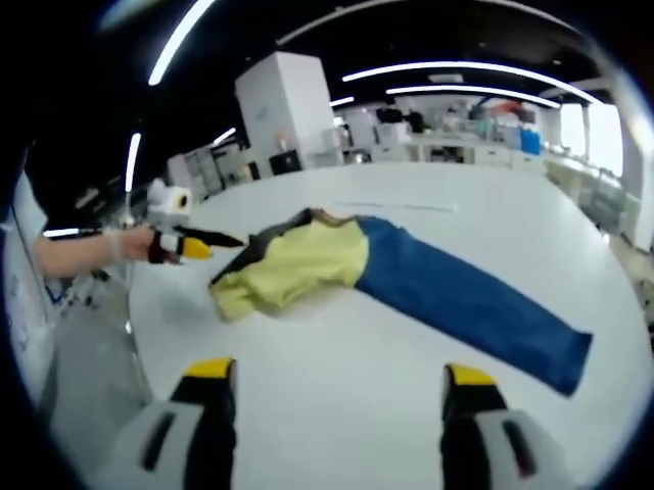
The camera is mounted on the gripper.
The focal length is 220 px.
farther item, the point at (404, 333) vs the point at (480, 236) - The point at (480, 236).
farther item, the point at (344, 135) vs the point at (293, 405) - The point at (344, 135).
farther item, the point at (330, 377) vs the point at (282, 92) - The point at (282, 92).
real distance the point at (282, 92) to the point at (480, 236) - 301.1 cm.
